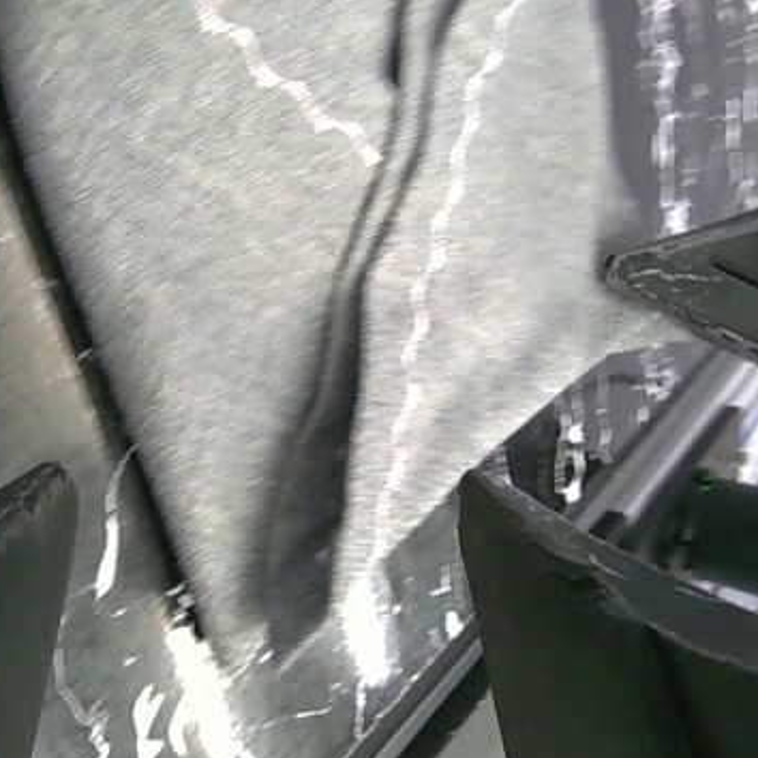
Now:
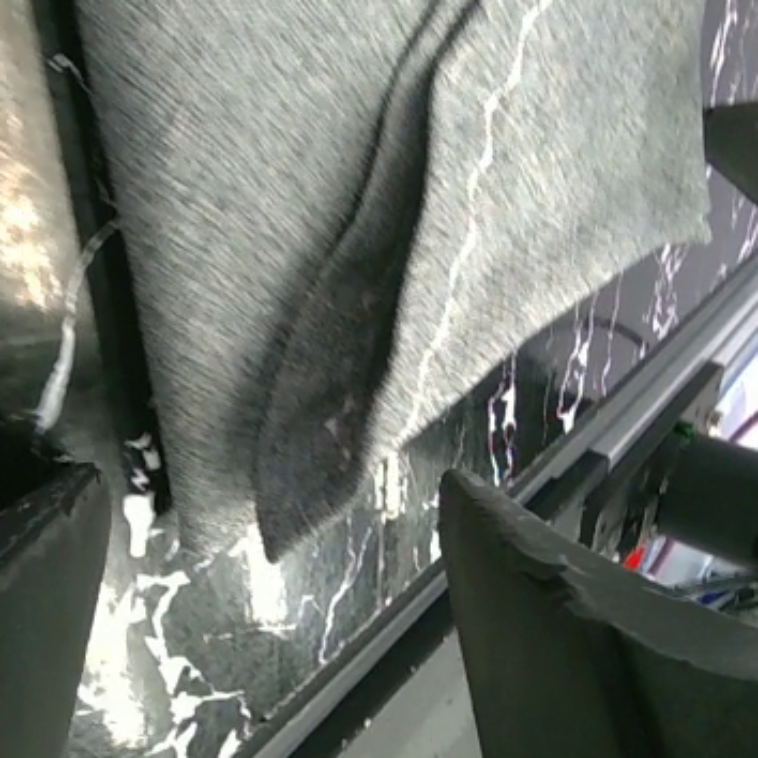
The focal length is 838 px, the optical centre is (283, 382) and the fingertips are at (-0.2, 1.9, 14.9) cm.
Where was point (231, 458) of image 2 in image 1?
[243, 594]
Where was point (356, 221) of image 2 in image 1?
[318, 400]
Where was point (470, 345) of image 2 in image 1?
[426, 478]
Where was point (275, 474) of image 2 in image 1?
[278, 600]
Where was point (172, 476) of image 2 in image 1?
[201, 612]
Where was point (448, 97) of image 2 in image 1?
[377, 294]
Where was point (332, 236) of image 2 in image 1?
[301, 414]
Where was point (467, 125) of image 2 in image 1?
[399, 309]
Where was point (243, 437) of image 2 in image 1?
[250, 577]
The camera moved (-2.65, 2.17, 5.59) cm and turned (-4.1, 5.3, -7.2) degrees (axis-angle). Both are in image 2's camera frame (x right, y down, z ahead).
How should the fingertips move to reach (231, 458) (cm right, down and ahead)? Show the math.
In image 1: (243, 594)
Lens distortion: small
Corrected for the turn = (243, 594) rotated by (4.1, -5.3, 7.2) degrees = (144, 522)
Parallax in x = 144 - 231 = -87 px
Pixels from centre = 144 - 283 = -139 px
Depth = (focal length * move right - pixels from centre * move ahead) / parallax = (838 * (-2.65) - (-139) * 5.59) / (-87) = (-2220.7 - (-777.01)) / (-87) = -1443.69 / (-87) = 16.6 cm
Right of the camera = (x - centre x) * depth / focal length = (231 - 283) * 16.6 / 838 = -1.0 cm
Down from the camera = (y - centre y) * depth / focal length = (458 - 382) * 16.6 / 838 = 1.5 cm
Offset = (right, down, depth) - fingertips = (-1.0, 1.5, 16.6) - (-0.2, 1.9, 14.9) = (-0.8, -0.4, 1.7) cm
Between the fingers? maybe
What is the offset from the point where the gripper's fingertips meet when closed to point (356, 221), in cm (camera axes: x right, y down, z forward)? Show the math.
In image 1: (318, 400)
Lens distortion: small
Corrected for the turn = (318, 400) rotated by (4.1, -5.3, 7.2) degrees = (242, 339)
Parallax in y = 339 - 221 = 118 px
Pixels from centre = 339 - 382 = -43 px
Depth = (focal length * move down - pixels from centre * move ahead) / parallax = (838 * 2.17 - (-43) * 5.59) / 118 = (1818.46 - (-240.37)) / 118 = 2058.83 / 118 = 17.4 cm
Right of the camera = (x - centre x) * depth / focal length = (356 - 283) * 17.4 / 838 = 1.5 cm
Down from the camera = (y - centre y) * depth / focal length = (221 - 382) * 17.4 / 838 = -3.3 cm
Offset = (right, down, depth) - fingertips = (1.5, -3.3, 17.4) - (-0.2, 1.9, 14.9) = (1.7, -5.2, 2.5) cm
Between the fingers? no
